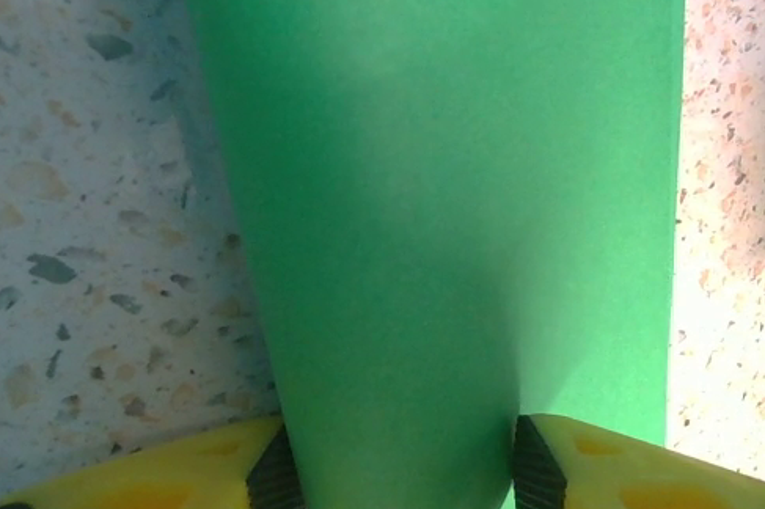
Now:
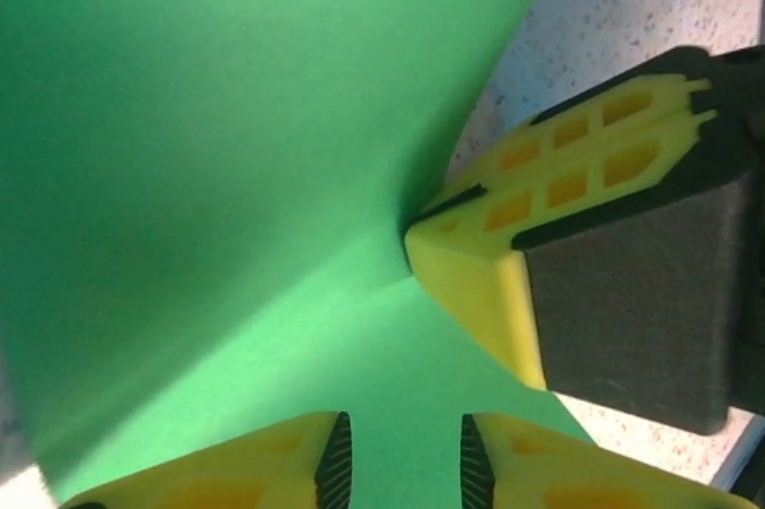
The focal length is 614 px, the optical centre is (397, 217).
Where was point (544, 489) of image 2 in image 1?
on the gripper
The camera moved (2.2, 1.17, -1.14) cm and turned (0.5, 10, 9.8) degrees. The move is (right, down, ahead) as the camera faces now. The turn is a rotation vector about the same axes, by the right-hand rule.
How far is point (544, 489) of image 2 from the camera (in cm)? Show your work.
Same point in image 1: it moves with the camera, so can't triangulate
Estimated depth ~ 6.7 cm
